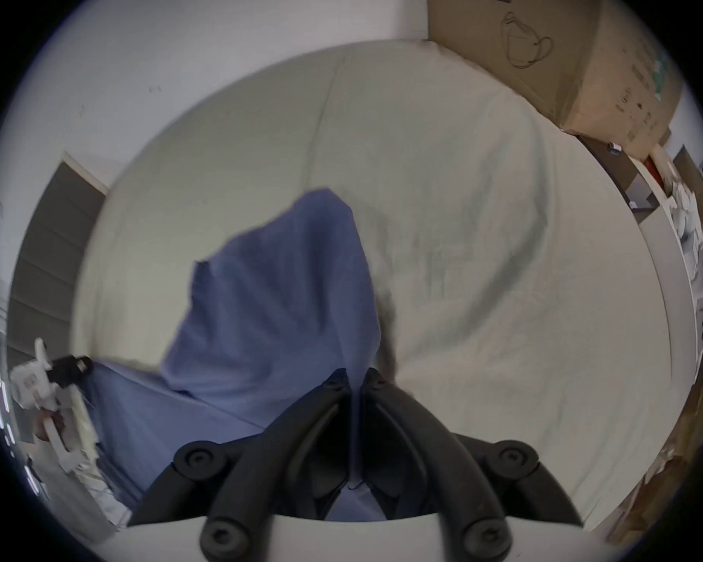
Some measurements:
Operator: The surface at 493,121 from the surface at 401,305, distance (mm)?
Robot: 274 millimetres.
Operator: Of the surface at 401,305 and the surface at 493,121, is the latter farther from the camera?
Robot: Yes.
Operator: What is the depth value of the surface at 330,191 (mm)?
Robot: 186 millimetres.
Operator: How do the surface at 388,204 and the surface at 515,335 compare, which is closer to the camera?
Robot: The surface at 515,335.
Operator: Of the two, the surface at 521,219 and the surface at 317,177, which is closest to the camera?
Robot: The surface at 521,219.
